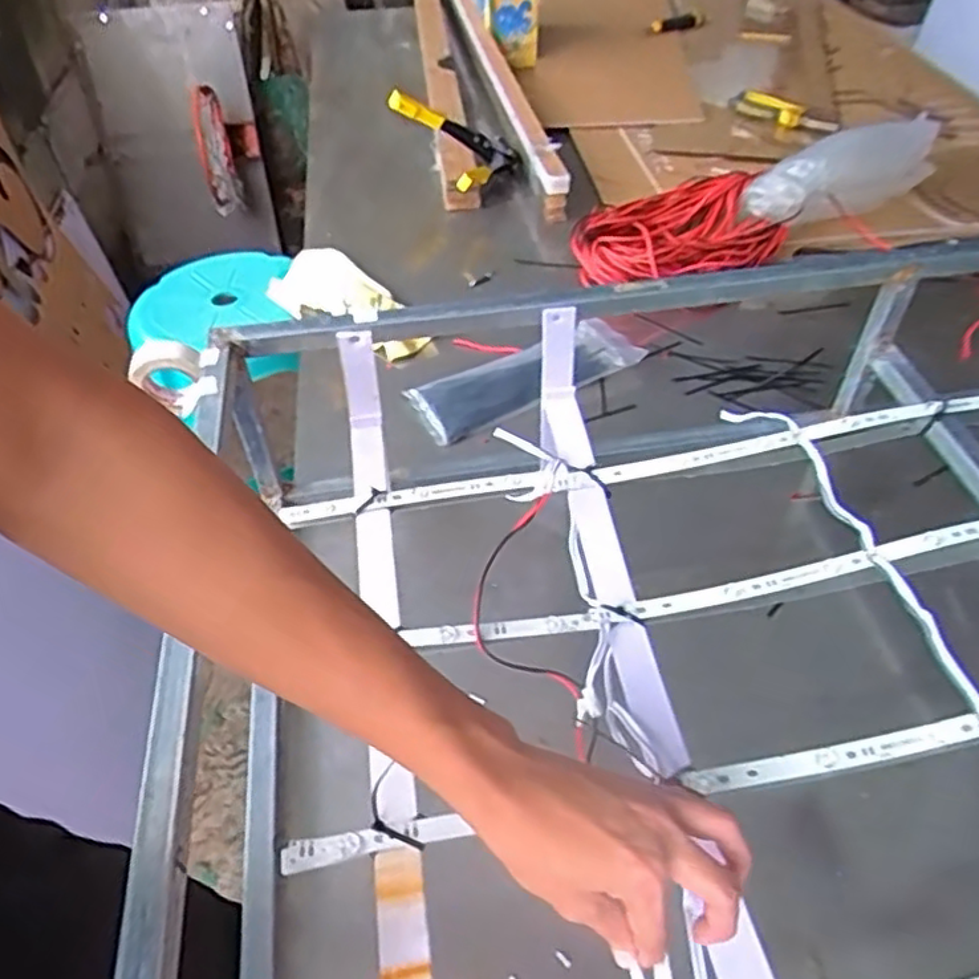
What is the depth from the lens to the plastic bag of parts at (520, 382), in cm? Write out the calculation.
Opposite edges: (420, 421), (627, 339)
Real size across the line of sight ≈ 25.3 cm
Apparent size = √((627 − 420)² + (421 − 339)²) = 223 px
Focal length ≈ 770 px
Distance from the camera = focal length × real size / apparent size = 770 × 25.3 / 223 = 87.4 cm
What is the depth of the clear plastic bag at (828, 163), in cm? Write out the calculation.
Opposite edges: (742, 194), (928, 156)
Real size across the line of sight ≈ 25.4 cm
Apparent size = √((928 − 742)² + (194 − 156)²) = 190 px
Distance from the camera = focal length × real size / apparent size = 770 × 25.4 / 190 = 102.9 cm
